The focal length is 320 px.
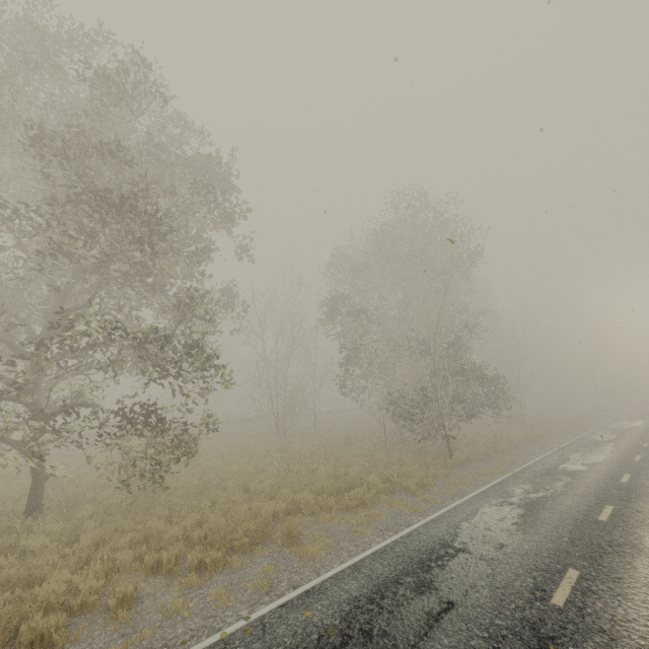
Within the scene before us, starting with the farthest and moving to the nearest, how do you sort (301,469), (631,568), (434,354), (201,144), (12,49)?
(434,354), (301,469), (201,144), (12,49), (631,568)

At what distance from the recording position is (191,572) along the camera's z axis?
724 cm

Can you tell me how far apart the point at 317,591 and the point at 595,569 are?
5.62 metres

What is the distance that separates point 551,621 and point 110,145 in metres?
13.1

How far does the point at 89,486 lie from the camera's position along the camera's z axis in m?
13.7

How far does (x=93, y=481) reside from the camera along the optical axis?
1463 cm

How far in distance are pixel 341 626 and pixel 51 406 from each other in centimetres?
1521

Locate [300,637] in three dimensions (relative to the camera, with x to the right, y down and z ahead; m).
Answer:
(-0.37, 4.84, 5.02)

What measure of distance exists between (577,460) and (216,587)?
17271mm

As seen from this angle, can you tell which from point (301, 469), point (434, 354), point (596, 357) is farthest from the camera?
point (596, 357)

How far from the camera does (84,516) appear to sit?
1027 cm

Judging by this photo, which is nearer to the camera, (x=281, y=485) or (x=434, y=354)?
(x=281, y=485)

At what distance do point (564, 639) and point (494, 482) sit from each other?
901 centimetres

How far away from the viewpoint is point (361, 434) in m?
25.1

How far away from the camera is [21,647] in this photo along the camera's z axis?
5156 mm

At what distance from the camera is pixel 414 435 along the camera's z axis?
58.1 feet

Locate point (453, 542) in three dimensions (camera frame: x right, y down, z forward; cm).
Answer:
(317, 533, 795)

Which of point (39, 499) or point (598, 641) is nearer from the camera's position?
point (598, 641)

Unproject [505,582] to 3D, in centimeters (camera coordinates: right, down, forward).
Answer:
(346, 493, 620)

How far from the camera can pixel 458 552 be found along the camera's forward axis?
7438mm

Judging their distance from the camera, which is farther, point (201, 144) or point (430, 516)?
point (201, 144)

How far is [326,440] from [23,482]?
52.0 feet

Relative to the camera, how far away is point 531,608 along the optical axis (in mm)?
5445
